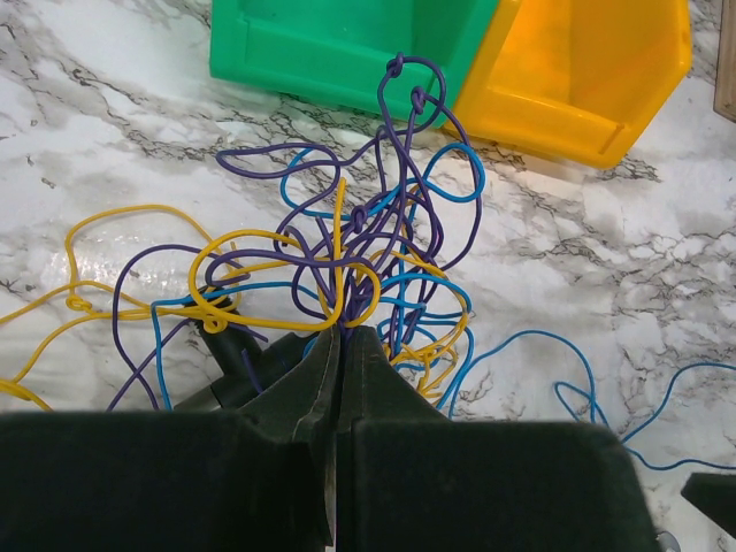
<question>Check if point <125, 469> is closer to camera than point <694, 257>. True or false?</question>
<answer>true</answer>
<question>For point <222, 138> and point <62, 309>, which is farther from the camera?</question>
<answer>point <222, 138></answer>
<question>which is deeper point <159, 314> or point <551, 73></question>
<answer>point <551, 73></answer>
